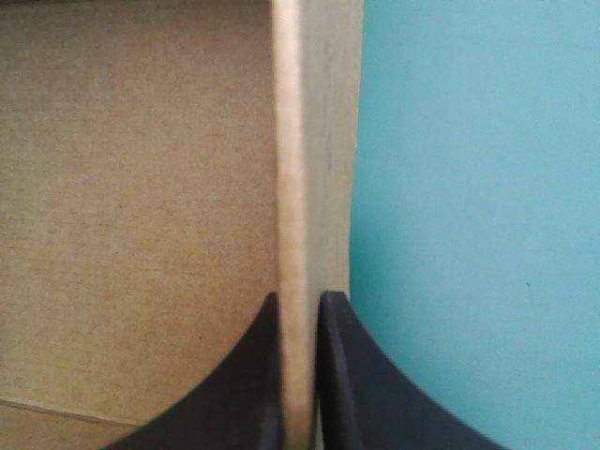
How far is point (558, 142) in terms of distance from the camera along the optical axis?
0.278 m

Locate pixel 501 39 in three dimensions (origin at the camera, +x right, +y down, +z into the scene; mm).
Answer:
(131, -106, 303)

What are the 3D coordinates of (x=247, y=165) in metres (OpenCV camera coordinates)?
(-0.018, -0.013, 0.163)

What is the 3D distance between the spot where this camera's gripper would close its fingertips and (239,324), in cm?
5.6

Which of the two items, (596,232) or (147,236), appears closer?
(147,236)

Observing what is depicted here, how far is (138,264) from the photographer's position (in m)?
0.174

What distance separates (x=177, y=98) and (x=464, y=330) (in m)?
0.197

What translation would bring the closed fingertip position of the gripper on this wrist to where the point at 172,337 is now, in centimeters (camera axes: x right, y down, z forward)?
(-4.9, 1.9, 5.3)

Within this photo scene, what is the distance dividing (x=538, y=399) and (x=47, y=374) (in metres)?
0.233

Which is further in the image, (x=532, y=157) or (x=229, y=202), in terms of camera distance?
(x=532, y=157)

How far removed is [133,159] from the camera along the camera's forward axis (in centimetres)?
17.0

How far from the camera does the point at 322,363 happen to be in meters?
0.102

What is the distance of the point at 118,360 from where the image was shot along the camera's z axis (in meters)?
0.181

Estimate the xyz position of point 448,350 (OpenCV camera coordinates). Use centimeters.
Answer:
(8.3, 8.1, 25.9)

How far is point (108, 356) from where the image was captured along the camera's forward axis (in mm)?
181

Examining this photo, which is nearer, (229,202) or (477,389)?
(229,202)

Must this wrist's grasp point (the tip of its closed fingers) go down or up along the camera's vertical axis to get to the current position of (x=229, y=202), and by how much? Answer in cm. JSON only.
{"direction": "up", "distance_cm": 3.2}

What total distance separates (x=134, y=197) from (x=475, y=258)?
193 millimetres

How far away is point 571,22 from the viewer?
0.294m

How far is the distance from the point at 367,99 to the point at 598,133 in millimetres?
139

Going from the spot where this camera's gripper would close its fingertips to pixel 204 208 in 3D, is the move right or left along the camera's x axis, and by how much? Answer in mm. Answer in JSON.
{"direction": "left", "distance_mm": 35}

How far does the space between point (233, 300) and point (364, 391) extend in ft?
0.331

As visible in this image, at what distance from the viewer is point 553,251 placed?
261 mm

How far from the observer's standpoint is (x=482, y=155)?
28.7cm

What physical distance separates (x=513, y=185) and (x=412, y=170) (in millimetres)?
59
